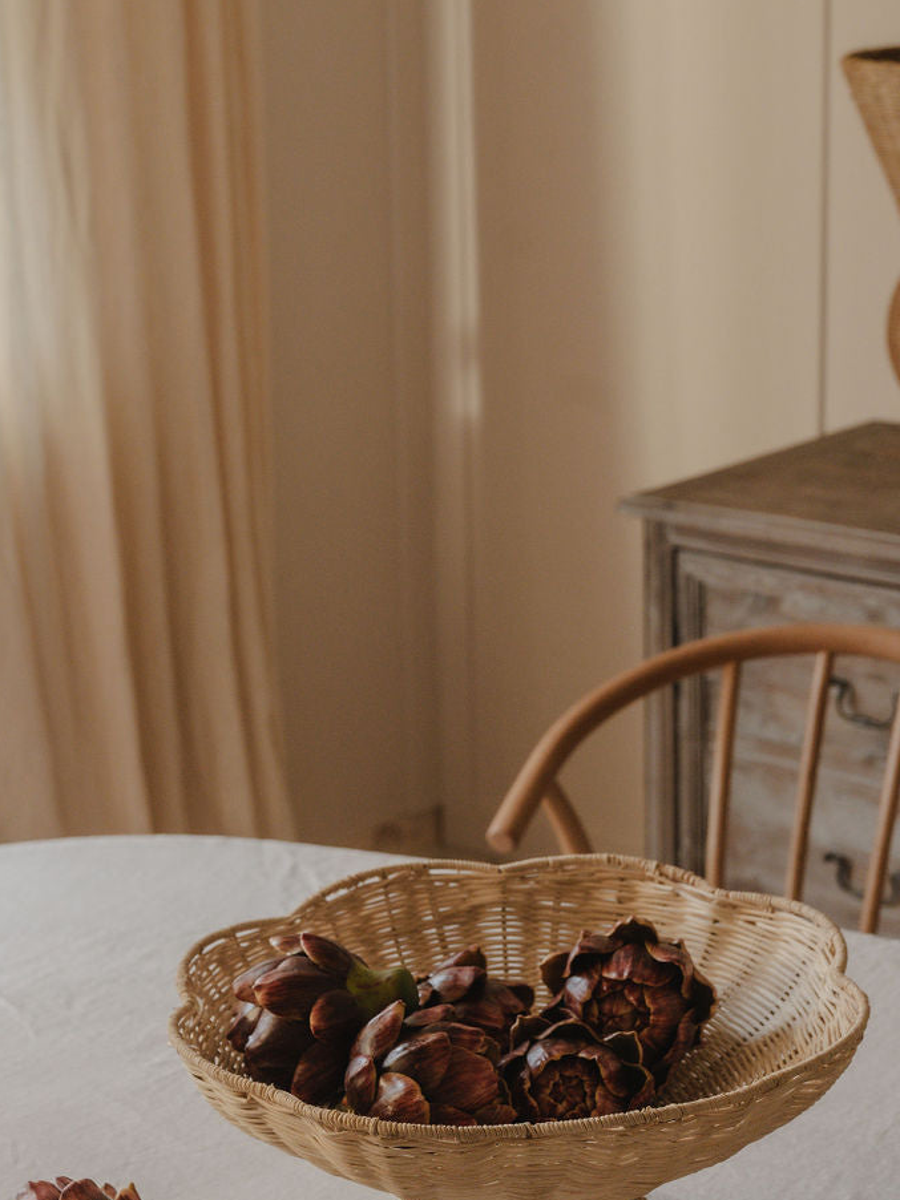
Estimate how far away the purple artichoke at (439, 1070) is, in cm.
91.2
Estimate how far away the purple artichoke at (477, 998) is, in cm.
97.6
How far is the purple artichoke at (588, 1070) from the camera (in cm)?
92.7
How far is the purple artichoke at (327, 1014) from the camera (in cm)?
95.8
